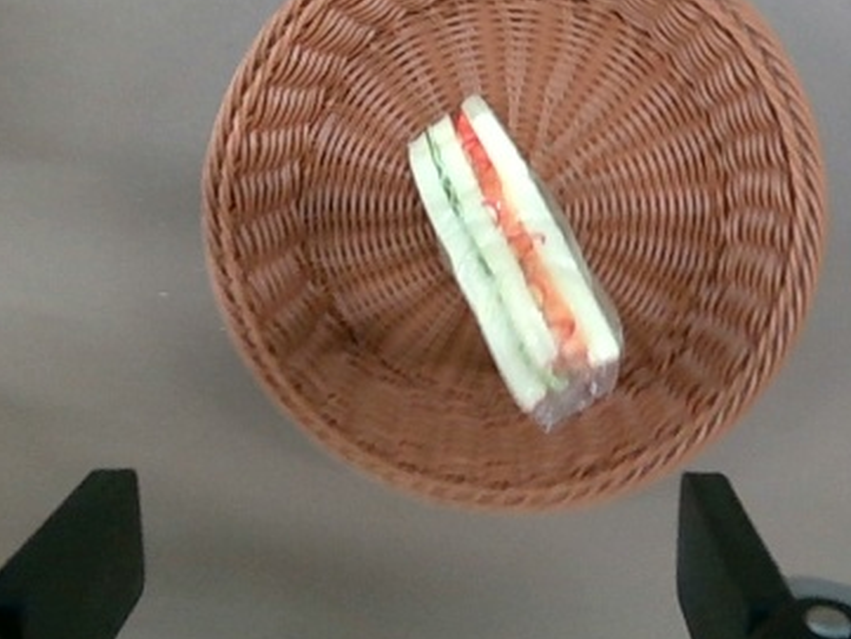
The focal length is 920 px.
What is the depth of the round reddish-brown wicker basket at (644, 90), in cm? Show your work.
Physical span: about 28.9 cm
Edges: (206, 206), (821, 206)
Span in pixels = 821 - 206 = 615 px
Depth = focal length * physical span / span in pixels = 920 * 28.9 / 615 = 43.2 cm
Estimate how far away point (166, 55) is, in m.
0.474
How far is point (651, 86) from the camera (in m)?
0.462
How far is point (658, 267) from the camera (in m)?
0.475
